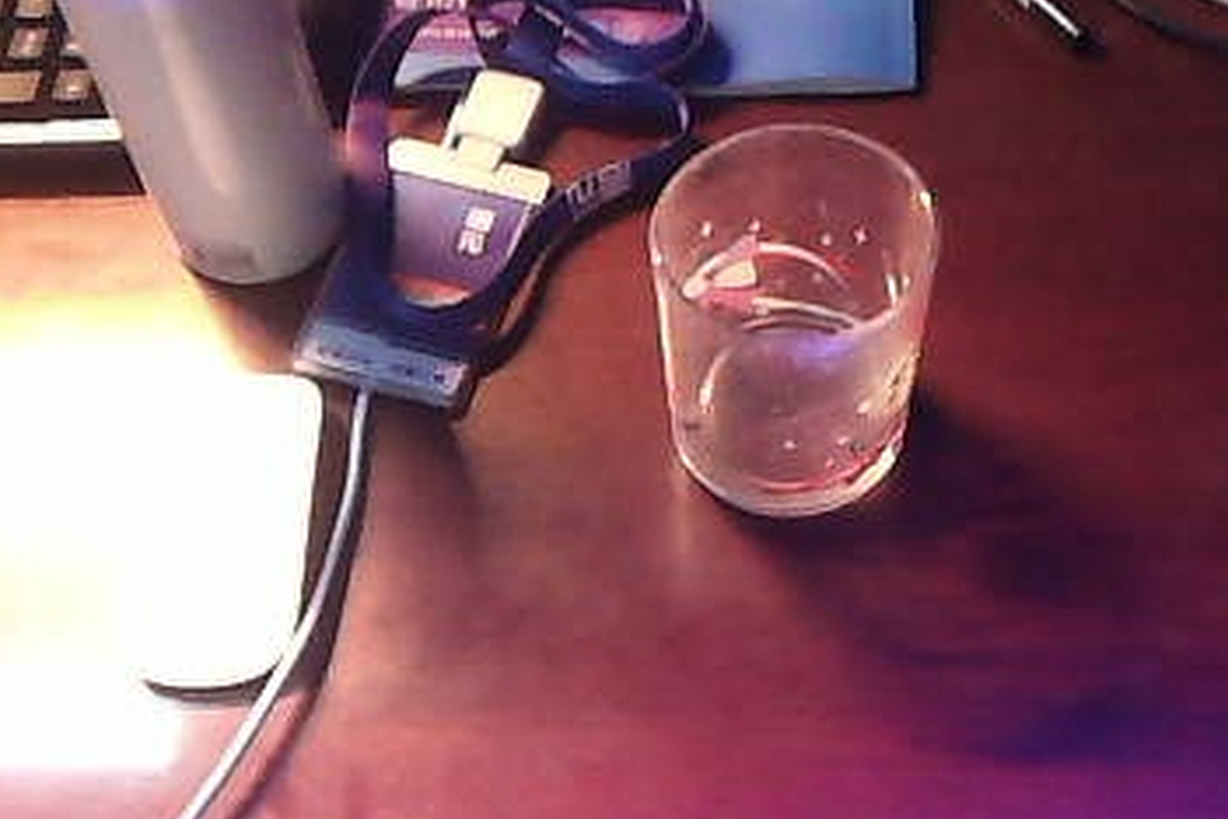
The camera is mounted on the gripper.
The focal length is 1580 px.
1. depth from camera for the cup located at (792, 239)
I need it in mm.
472
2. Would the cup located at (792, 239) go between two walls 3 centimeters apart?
no
